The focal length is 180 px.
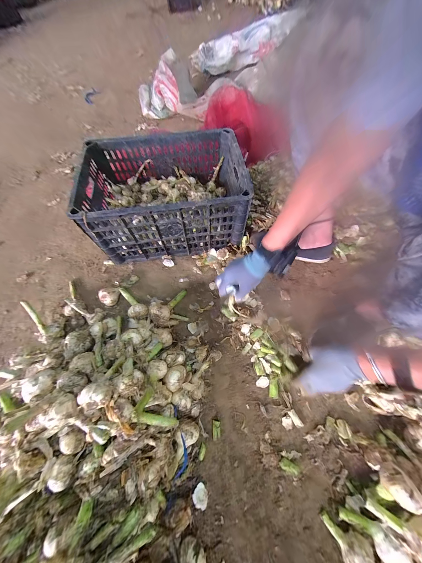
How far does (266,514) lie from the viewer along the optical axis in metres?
0.366

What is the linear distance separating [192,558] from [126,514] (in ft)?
0.505

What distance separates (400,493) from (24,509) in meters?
0.629

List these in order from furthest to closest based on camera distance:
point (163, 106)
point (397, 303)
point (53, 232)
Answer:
1. point (163, 106)
2. point (53, 232)
3. point (397, 303)

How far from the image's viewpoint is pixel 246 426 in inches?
16.76

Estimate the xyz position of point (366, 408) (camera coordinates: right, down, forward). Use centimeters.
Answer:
(36.6, 29.9, 42.9)

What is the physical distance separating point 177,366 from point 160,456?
0.535 ft

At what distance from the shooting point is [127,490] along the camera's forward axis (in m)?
0.303

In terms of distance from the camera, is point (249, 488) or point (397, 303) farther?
point (249, 488)

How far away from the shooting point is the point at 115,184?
62.3cm

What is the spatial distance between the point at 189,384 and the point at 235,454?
181mm

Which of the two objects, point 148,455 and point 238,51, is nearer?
point 148,455

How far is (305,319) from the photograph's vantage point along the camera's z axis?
0.514m

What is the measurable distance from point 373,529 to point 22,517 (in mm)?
595

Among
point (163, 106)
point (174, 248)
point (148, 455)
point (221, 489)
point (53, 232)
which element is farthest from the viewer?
point (163, 106)

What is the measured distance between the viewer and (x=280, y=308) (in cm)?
53.4

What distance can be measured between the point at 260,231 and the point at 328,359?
0.410 meters

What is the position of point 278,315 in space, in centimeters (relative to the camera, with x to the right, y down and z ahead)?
(19.5, 9.9, 52.4)

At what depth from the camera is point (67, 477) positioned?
0.301 m

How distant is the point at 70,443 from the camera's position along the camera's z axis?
1.027ft

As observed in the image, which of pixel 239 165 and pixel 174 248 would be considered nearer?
pixel 239 165

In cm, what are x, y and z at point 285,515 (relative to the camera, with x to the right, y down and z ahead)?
(15.0, 46.8, 36.4)

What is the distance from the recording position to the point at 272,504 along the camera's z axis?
37.0cm
